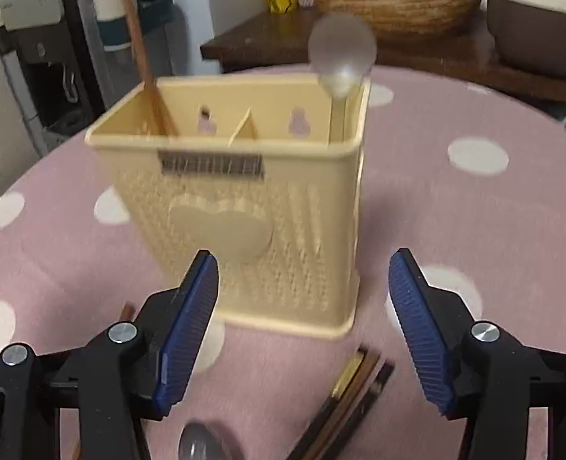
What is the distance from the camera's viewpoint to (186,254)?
0.23m

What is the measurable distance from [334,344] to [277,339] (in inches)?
1.54

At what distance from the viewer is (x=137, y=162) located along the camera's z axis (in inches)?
7.13

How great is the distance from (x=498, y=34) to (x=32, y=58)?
102.4 centimetres

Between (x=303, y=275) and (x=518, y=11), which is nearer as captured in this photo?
(x=303, y=275)

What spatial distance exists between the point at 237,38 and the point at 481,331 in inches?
32.90

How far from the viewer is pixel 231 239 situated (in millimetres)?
204

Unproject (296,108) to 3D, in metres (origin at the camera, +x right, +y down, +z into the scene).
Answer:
(0.007, -0.069, 0.211)

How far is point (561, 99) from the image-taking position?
49.7 centimetres

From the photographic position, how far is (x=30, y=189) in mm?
432

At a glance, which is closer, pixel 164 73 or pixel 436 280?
pixel 436 280

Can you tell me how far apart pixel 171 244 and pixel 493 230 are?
258 mm

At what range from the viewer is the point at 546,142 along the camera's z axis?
374 millimetres

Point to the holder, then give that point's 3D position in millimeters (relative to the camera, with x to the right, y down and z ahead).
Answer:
(240, 206), at (-20, -11, 184)

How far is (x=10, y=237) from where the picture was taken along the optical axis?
1.209 ft

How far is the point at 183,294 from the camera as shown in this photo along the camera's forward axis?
9.6 cm

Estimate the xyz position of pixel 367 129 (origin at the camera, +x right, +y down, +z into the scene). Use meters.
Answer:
(0.101, -0.117, 0.440)

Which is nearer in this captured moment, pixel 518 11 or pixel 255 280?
pixel 255 280
